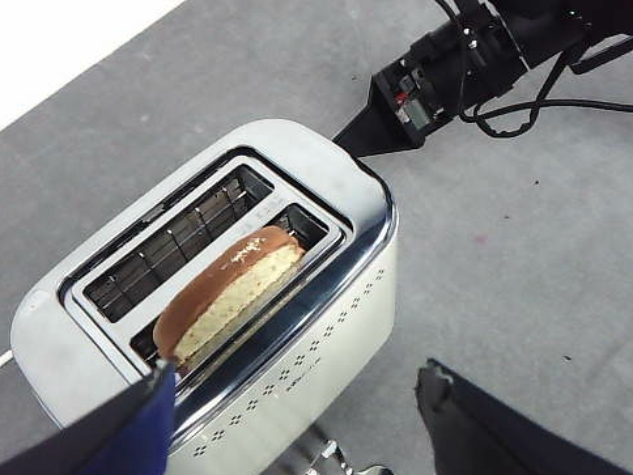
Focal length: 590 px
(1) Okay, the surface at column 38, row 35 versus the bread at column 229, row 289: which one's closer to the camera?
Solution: bread at column 229, row 289
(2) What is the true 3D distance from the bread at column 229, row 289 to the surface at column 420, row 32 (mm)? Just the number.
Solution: 543
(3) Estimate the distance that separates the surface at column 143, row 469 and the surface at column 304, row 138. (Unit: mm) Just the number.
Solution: 346
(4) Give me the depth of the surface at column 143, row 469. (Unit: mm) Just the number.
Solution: 107
